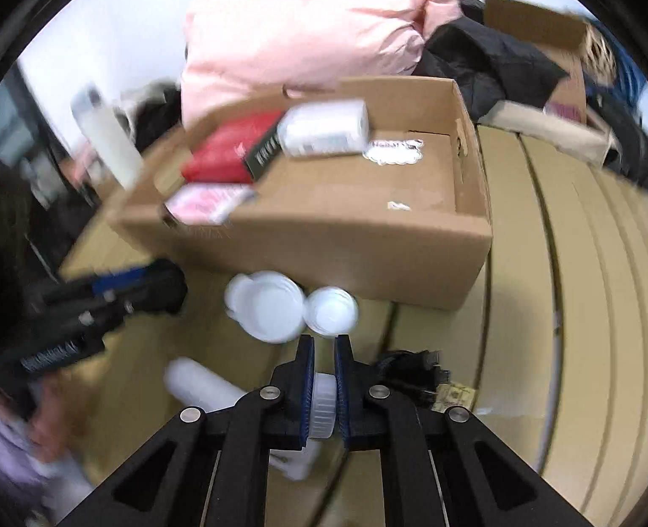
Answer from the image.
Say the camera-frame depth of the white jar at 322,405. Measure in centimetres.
9.1 cm.

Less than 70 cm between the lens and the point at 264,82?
Yes.

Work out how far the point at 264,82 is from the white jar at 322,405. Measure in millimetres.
367 mm.

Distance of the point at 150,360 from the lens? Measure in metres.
0.170 m.

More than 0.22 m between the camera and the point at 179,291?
No.

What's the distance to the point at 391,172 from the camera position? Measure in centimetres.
21.8 cm.

